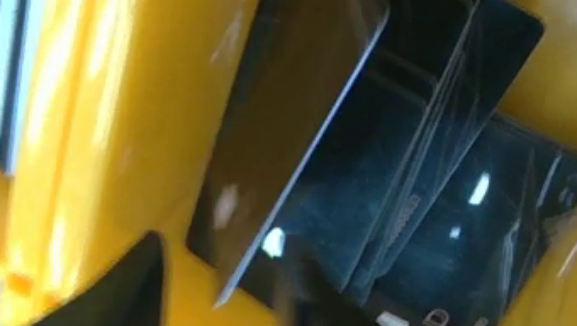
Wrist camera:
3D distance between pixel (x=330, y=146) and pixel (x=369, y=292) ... 5.1 cm
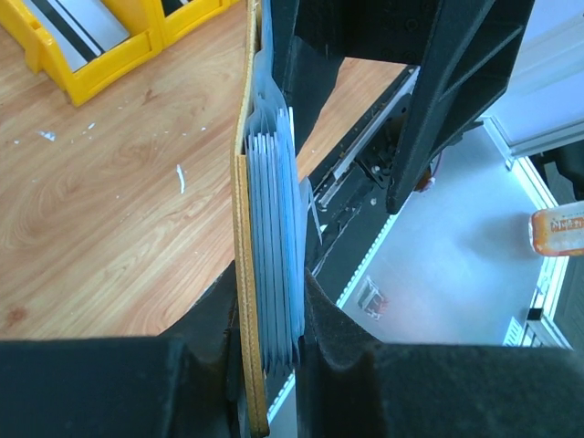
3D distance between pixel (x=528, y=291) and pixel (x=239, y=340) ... 90.2 cm
